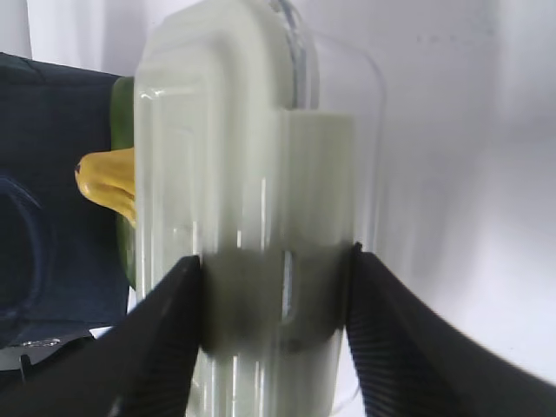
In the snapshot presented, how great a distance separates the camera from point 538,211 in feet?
0.438

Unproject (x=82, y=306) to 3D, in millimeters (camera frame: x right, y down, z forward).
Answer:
(-158, 91, 346)

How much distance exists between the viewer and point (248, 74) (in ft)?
0.329

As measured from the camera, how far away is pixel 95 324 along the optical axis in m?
0.356

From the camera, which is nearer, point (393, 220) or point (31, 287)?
point (393, 220)

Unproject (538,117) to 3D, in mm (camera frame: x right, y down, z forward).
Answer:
(79, -23, 131)

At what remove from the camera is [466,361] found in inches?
2.73

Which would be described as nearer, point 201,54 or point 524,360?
point 201,54

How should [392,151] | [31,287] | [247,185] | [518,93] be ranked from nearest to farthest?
1. [247,185]
2. [518,93]
3. [392,151]
4. [31,287]

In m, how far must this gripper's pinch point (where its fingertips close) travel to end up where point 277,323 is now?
0.019

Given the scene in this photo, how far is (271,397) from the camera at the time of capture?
0.108 meters

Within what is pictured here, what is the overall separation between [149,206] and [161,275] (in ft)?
0.079

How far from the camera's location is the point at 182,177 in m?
0.126

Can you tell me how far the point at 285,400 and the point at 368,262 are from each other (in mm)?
41

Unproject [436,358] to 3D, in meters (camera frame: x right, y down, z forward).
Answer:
(0.026, 0.027, 0.070)

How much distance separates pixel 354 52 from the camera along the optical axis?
18.4cm

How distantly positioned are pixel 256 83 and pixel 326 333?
63 millimetres

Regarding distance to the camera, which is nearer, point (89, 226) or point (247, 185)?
point (247, 185)

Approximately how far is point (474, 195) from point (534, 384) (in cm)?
9.7

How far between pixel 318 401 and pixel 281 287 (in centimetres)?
3.6

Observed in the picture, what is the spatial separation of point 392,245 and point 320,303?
0.085 meters

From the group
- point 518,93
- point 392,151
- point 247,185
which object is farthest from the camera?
point 392,151

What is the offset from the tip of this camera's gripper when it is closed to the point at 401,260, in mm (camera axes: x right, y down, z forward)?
(52, 3, 56)

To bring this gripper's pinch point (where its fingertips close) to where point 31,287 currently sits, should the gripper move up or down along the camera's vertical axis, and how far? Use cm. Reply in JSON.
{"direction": "down", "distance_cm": 4.4}

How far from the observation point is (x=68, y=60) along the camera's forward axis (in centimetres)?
59.9

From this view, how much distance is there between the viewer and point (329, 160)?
0.097 metres

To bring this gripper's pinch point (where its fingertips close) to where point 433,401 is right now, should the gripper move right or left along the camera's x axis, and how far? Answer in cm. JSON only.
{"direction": "right", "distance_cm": 2.3}
